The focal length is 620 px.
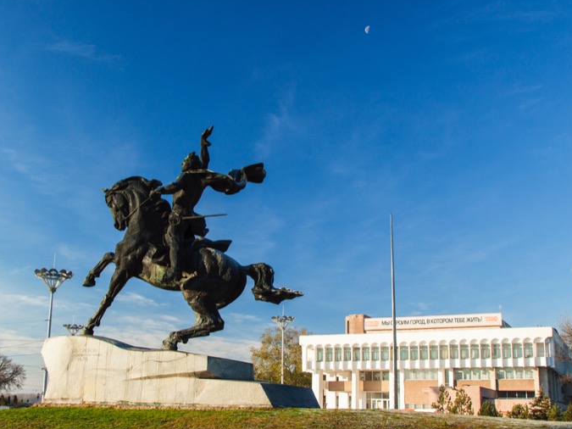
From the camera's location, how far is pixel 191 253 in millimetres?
13921

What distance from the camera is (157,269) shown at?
14.1m

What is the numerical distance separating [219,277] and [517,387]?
2338 inches

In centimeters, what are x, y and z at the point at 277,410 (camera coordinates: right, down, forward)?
(-16, 358, 1135)

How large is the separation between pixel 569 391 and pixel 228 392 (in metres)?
78.5

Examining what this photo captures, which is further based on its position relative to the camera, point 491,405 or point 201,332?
point 491,405

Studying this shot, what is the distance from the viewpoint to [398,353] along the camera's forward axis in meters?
71.5

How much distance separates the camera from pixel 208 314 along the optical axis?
45.3ft

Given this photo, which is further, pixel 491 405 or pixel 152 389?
pixel 491 405

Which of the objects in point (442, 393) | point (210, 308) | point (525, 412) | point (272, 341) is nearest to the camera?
point (210, 308)

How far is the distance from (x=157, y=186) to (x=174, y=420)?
5774 mm

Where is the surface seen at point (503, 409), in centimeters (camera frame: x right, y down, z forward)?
(1846, 1657, 5287)

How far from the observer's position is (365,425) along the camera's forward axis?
9.84m

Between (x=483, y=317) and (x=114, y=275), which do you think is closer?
(x=114, y=275)

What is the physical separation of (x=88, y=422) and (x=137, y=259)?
153 inches

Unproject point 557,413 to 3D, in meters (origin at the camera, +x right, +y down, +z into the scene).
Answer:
(11.51, 8.44, 26.48)

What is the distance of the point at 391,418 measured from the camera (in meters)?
10.3

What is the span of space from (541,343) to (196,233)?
193ft

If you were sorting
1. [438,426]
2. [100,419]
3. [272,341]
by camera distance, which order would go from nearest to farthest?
[438,426]
[100,419]
[272,341]

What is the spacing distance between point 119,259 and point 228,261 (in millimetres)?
2520

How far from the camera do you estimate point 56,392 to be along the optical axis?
13.8 metres

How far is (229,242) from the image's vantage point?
14.7 m

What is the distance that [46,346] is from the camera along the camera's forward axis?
14.5 m
